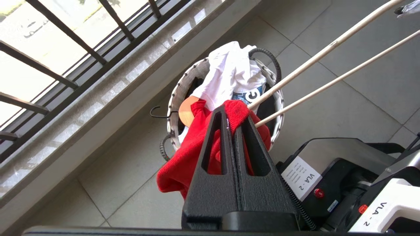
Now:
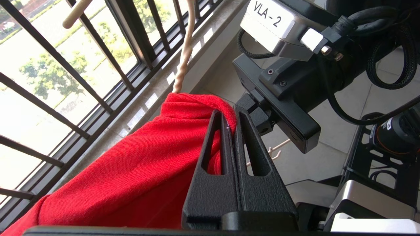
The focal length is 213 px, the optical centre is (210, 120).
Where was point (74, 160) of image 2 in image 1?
[116, 61]
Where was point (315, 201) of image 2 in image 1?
[357, 161]
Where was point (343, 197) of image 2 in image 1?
[409, 164]
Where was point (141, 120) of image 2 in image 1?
[188, 34]
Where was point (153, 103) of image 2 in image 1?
[204, 17]
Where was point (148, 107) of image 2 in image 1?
[196, 22]
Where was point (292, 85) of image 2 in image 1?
out of view
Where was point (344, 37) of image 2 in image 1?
moved
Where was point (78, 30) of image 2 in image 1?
out of view
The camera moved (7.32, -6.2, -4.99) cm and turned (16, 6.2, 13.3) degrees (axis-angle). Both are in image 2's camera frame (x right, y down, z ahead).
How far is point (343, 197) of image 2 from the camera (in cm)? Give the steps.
Same point in image 1: (409, 164)
Lens distortion: small
With the camera's turn undone = (409, 164) rotated by (-16, -6.2, -13.3) degrees = (392, 178)
Shift in x = 392 - 343 = 49 px
Pixels from centre = 392 - 210 = 182 px
Depth = (focal length * move right - pixels from centre * move ahead) / shift = (213 * 7.32 - 182 * (-4.99)) / 49 = (1559.16 - (-908.18)) / 49 = 2467.34 / 49 = 50.4 cm
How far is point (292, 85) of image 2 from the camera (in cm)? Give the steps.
Same point in image 1: out of view, so can't triangulate
Estimated depth ≈ 17.4 cm
